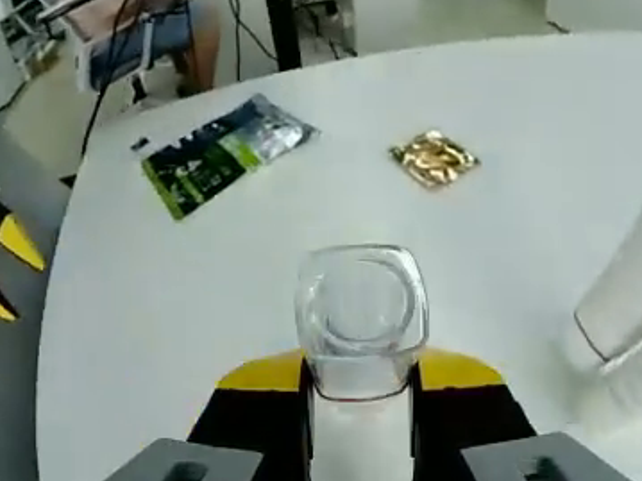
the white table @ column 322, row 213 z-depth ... 0.293 m
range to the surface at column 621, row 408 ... 0.129 m
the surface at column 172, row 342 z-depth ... 0.238 m
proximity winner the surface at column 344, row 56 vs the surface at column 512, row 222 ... The surface at column 512, row 222
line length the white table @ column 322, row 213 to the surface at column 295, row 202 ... 0.026 m
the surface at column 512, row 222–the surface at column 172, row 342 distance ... 0.262 m
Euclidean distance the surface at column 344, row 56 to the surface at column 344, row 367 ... 2.011 m
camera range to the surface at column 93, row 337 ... 0.242 m
